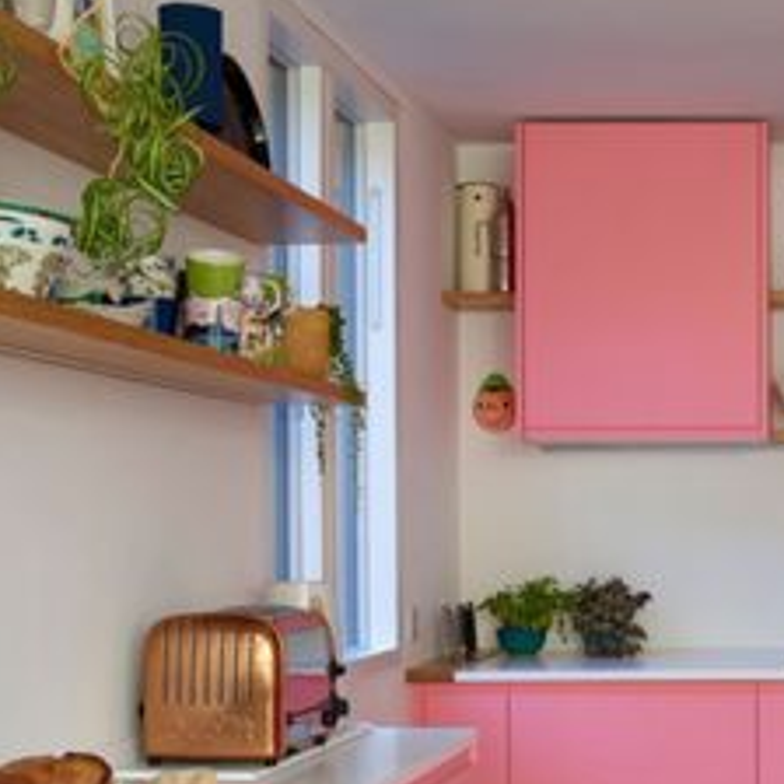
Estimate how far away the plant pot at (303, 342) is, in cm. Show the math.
Opposite edges: (306, 305), (306, 378)
Actual span ≈ 12.2 cm
Span in the image = 378 - 305 = 73 px
Focal length ≈ 1850 px
Distance = focal length × actual span / span in the image = 1850 × 12.2 / 73 = 309.2 cm
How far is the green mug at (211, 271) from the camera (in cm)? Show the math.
Opposite edges: (184, 274), (244, 274)
Actual span ≈ 8.7 cm
Span in the image = 244 - 184 = 60 px
Distance = focal length × actual span / span in the image = 1850 × 8.7 / 60 = 268.2 cm
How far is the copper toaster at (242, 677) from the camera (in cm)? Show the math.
Opposite edges: (137, 705), (348, 705)
Actual span ≈ 31.2 cm
Span in the image = 348 - 137 = 211 px
Distance = focal length × actual span / span in the image = 1850 × 31.2 / 211 = 273.6 cm
